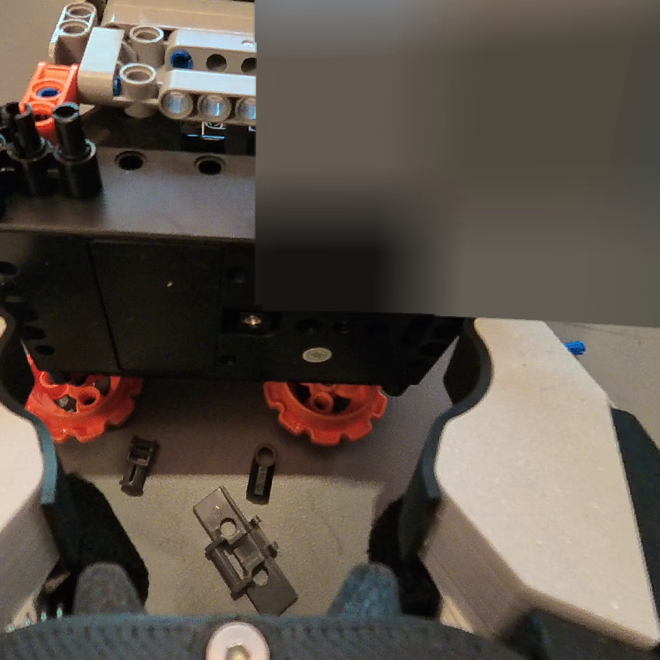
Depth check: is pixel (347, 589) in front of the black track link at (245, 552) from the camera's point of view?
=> Yes
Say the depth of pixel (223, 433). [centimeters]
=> Somewhere near 16.8 centimeters.
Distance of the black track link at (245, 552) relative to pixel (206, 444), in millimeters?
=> Straight line: 35 millimeters.
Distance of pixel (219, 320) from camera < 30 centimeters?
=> Yes
